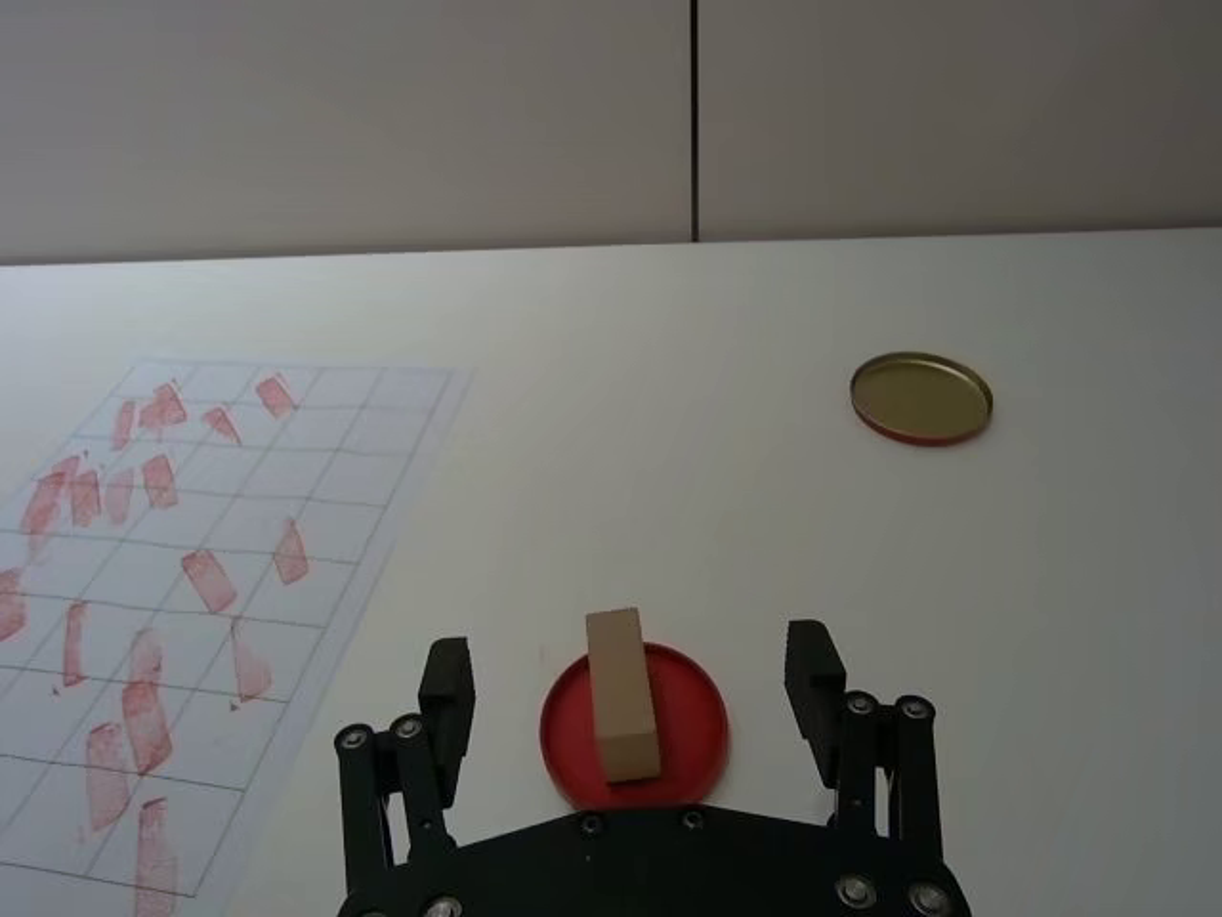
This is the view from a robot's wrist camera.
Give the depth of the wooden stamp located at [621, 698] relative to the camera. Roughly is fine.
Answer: I'd estimate 23 cm.
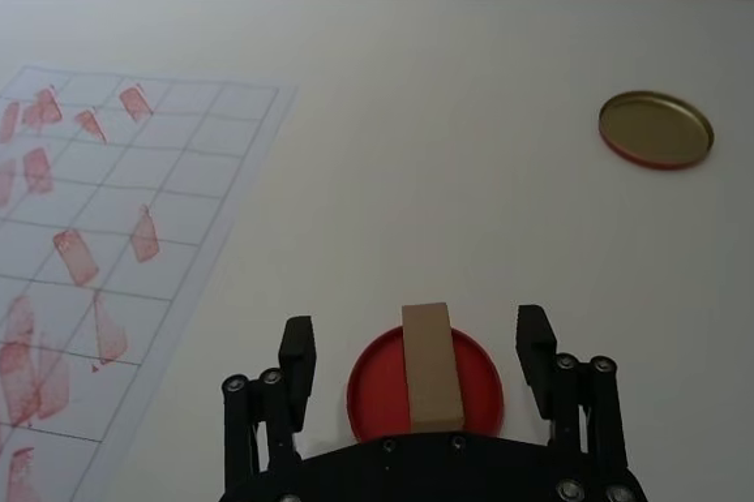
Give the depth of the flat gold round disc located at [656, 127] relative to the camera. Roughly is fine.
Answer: I'd estimate 32 cm.
